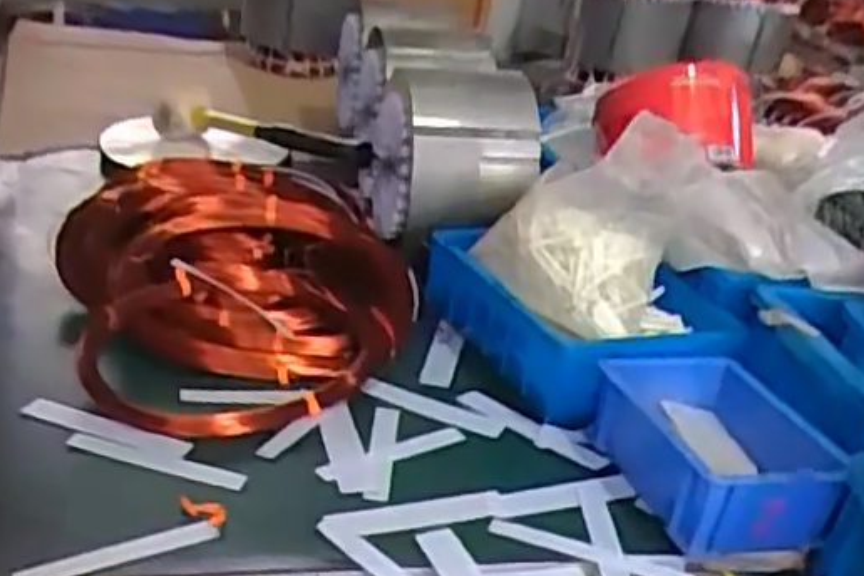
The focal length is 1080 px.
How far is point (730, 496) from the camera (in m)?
0.61
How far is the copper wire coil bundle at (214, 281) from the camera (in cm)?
79.1
